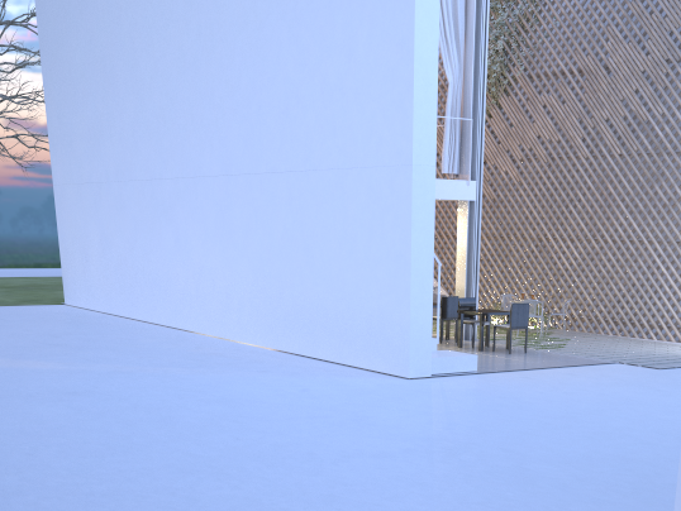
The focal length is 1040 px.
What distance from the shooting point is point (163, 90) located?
430 inches

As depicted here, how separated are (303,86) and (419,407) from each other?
10.5ft

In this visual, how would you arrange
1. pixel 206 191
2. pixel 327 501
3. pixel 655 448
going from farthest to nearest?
pixel 206 191, pixel 655 448, pixel 327 501

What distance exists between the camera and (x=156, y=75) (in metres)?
11.0

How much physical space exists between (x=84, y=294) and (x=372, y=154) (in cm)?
648

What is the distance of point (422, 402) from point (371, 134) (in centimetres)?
217

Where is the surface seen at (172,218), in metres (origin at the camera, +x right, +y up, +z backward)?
(-1.60, 0.30, -10.93)

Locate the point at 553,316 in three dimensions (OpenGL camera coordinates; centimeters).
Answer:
(229, -62, -1157)

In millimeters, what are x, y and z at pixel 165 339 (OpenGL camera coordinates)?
(-1607, -764, -10007)

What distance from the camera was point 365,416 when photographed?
597 cm

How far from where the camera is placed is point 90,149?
1274cm

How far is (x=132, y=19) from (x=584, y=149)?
453 cm

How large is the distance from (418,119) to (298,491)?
378 cm

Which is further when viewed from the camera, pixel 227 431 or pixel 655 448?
pixel 227 431

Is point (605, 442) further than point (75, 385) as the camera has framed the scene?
No

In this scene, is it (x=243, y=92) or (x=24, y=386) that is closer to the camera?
(x=24, y=386)

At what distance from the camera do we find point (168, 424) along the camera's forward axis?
570 cm

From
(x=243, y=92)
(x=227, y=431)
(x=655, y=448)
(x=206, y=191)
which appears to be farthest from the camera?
(x=206, y=191)

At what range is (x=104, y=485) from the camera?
4298 mm

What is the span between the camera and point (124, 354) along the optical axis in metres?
8.80

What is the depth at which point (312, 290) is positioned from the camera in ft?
28.4

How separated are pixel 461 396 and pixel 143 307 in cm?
575

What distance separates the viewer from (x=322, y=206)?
8.49m
